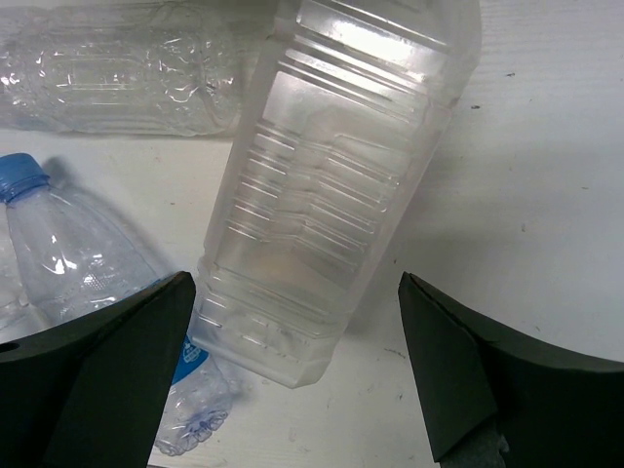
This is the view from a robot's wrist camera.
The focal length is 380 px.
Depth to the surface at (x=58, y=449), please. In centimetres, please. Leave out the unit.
7.4
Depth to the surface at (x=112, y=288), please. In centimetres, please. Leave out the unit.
24.4
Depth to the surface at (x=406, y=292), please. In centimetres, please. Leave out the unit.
14.4
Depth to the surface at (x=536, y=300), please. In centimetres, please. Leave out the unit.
22.8
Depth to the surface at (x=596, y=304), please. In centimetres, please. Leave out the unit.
22.2
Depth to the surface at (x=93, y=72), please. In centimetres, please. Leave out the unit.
23.1
